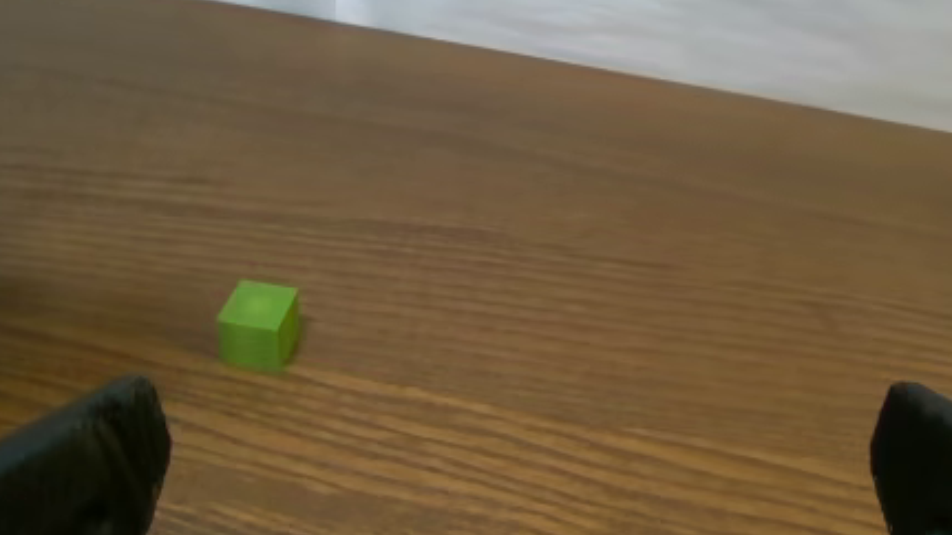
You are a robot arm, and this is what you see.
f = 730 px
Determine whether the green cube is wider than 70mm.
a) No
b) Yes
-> a
